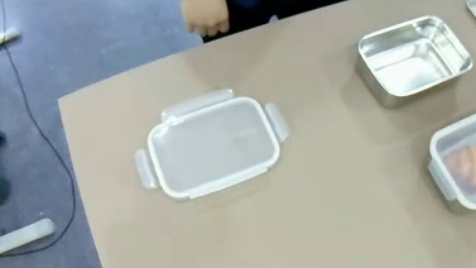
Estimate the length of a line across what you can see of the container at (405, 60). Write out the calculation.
True size ~ 12.6 cm
Opposite edges: (395, 25), (427, 90)
Apparent size = sqrt((427 - 395)**2 + (90 - 25)**2) = 72 px
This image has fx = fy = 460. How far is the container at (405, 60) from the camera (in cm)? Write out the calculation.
Distance from the camera = focal length * true size / apparent size = 460 * 12.6 / 72 = 80.5 cm
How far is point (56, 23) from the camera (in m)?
1.92
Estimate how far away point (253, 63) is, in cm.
76.2
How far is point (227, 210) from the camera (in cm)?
65.6
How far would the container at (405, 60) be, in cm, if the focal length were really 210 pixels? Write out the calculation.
Distance from the camera = focal length * true size / apparent size = 210 * 12.6 / 72 = 36.8 cm
